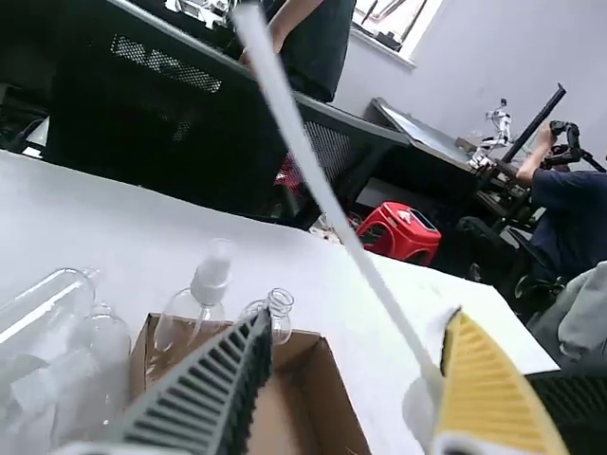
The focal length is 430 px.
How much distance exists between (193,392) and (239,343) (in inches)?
0.77

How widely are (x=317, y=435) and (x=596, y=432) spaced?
0.819 ft

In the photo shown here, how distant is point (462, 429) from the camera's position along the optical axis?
8.5 cm

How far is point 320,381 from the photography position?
1.146ft

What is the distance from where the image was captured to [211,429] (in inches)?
3.24

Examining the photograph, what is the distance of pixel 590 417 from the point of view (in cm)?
12.3

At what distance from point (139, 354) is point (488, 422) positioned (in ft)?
0.899

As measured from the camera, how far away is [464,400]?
9.1cm

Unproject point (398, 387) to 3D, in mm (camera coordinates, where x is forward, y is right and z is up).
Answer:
(464, 109, -174)

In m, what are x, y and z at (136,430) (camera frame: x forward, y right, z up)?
(0.078, -0.029, -0.037)

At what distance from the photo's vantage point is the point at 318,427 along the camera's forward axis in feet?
1.107

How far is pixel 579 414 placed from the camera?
0.124 meters

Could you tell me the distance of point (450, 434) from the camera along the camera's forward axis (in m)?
0.084

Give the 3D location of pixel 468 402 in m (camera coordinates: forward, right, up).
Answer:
(0.090, 0.036, -0.037)

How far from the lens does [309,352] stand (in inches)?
14.45

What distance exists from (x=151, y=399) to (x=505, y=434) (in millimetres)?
68

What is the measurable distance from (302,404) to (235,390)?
0.924ft

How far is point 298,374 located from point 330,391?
1.50 inches
